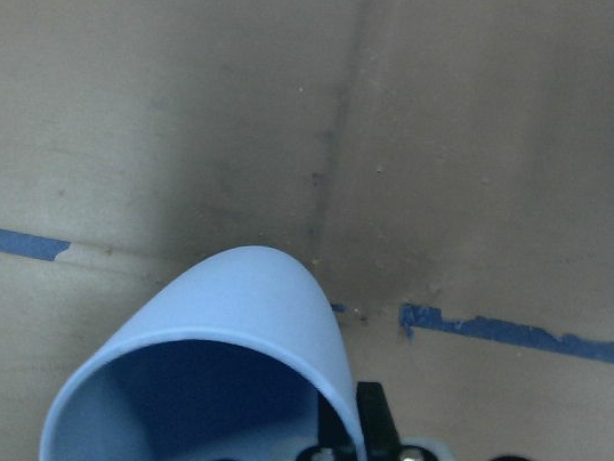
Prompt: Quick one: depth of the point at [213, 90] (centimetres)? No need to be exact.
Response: Approx. 22cm.

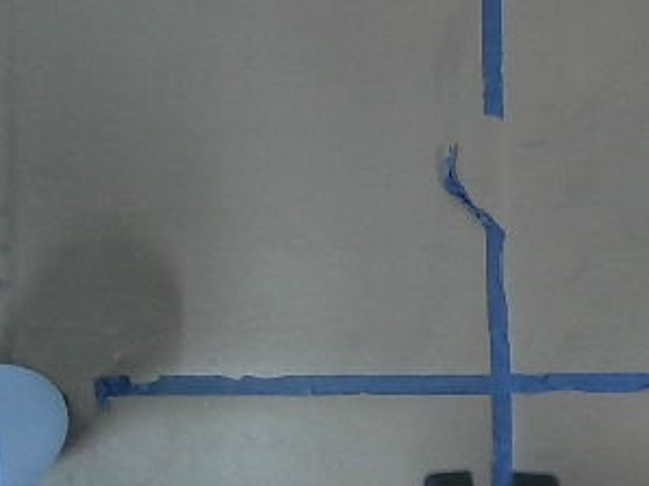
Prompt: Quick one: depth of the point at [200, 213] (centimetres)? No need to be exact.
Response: Approx. 53cm.

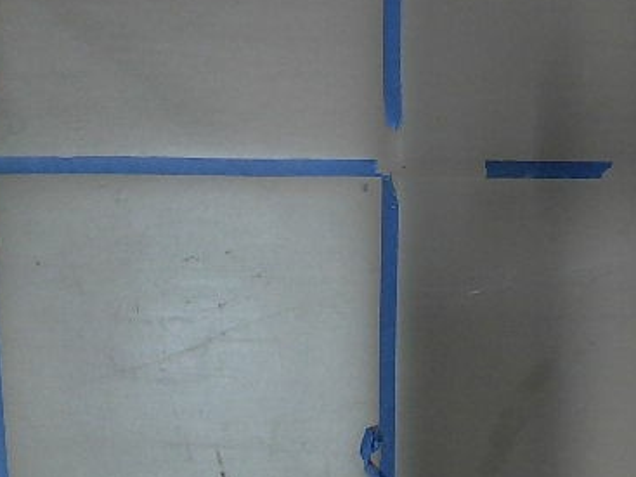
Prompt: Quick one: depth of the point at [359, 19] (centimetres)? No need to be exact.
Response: Approx. 46cm.

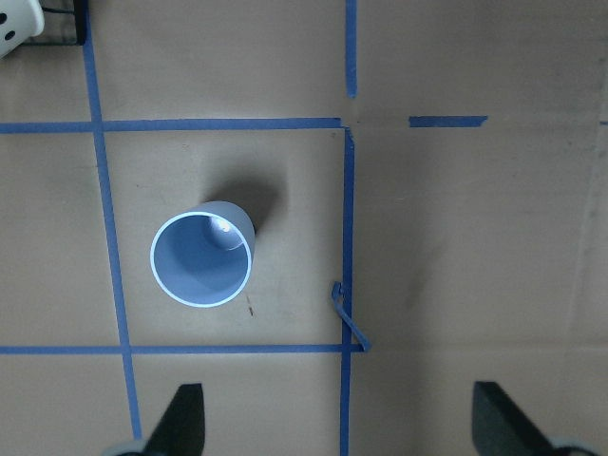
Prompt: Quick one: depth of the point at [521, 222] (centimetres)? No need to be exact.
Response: Approx. 44cm.

